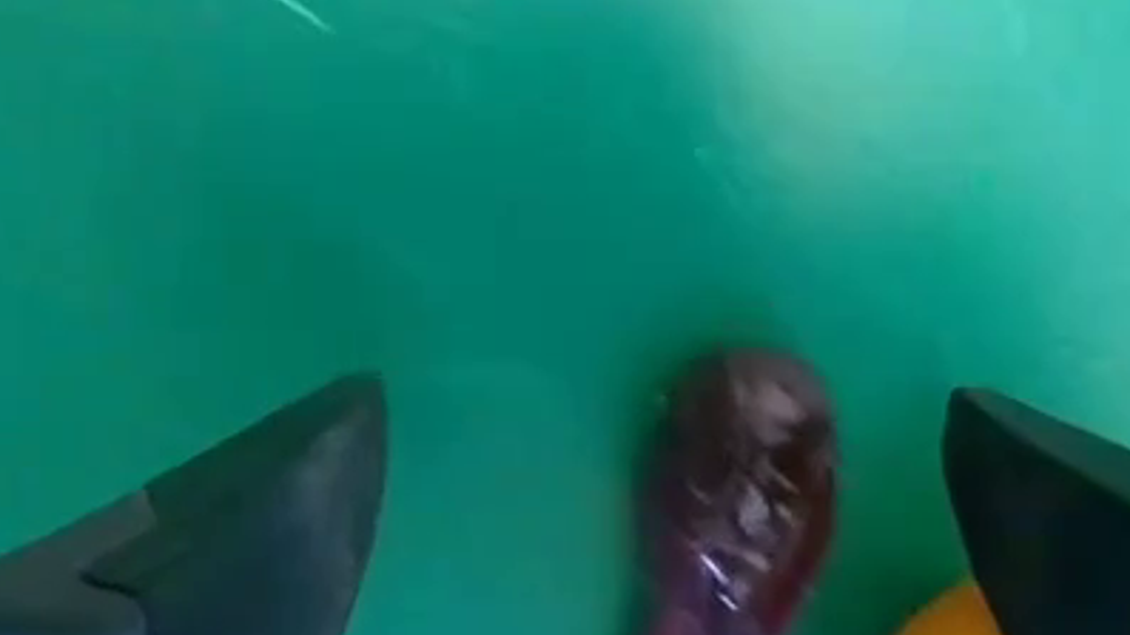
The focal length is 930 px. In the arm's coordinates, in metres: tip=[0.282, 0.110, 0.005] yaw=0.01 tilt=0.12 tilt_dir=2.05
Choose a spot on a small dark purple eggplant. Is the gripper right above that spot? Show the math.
Small dark purple eggplant: pixel (730, 522)
Spot straight below the gripper: (680, 413)
Offset right in the picture: about 0.006 m
Offset up in the picture: about -0.010 m
Picture right, in the arm's axes = (cos(yaw), sin(yaw)) = (cos(0.01), sin(0.01)) = (1.000, 0.010)
Picture up, in the arm's axes = (-sin(yaw), cos(yaw)) = (-0.010, 1.000)
Move = offset right * picture right + offset up * picture up = 0.006 * (1.000, 0.010) + (-0.010) * (-0.010, 1.000) = (0.006, -0.010) m
Target = tip + move = (0.282, 0.110) + (0.006, -0.010) = (0.288, 0.100) m
Length of the move = sqrt(0.006^2 + (-0.010)^2) = 0.012 m
Lined up (within 0.02 m)? 0.012 < 0.02, so yes
